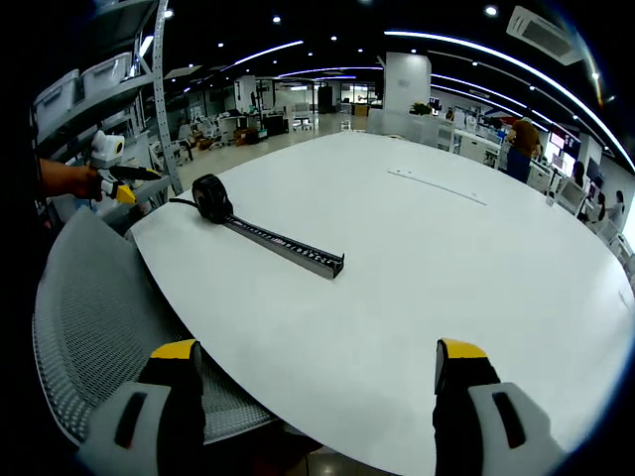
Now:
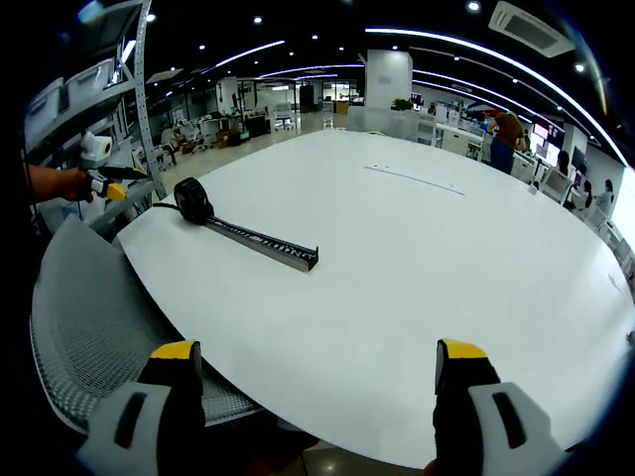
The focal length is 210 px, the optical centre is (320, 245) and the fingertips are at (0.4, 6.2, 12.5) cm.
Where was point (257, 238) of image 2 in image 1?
[279, 241]
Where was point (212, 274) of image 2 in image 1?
[230, 276]
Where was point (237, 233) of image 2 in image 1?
[258, 234]
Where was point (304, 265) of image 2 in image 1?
[329, 272]
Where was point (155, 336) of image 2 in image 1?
[166, 336]
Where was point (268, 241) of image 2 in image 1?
[291, 245]
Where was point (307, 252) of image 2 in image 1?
[332, 258]
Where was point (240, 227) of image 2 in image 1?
[261, 228]
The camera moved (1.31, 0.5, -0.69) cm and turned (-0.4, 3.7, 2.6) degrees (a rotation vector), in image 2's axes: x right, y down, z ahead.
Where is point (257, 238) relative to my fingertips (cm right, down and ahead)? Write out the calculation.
Same point in image 1: (279, 241)
Lens distortion: small
Corrected for the turn = (279, 241) rotated by (0.4, -3.7, -2.6) degrees = (265, 242)
Parallax in x = 265 - 257 = 8 px, too small to triangulate
Depth by eye ≈ 30.6 cm
Right of the camera ≈ -9.5 cm
Down from the camera ≈ -1.0 cm
Offset = (right, down, depth) - fingertips = (-9.5, -1.0, 30.6) - (0.4, 6.2, 12.5) = (-9.9, -7.2, 18.1) cm
Between the fingers? no
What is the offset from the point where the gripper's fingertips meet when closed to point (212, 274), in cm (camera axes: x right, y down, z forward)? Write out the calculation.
Same point in image 1: (230, 276)
Lens distortion: small
Corrected for the turn = (230, 276) rotated by (0.4, -3.7, -2.6) degrees = (215, 280)
Parallax in y = 280 - 274 = 6 px, too small to triangulate
Depth by eye ≈ 26.5 cm
Right of the camera ≈ -15.1 cm
Down from the camera ≈ 4.1 cm
Offset = (right, down, depth) - fingertips = (-15.1, 4.1, 26.5) - (0.4, 6.2, 12.5) = (-15.5, -2.1, 14.0) cm
Between the fingers? no
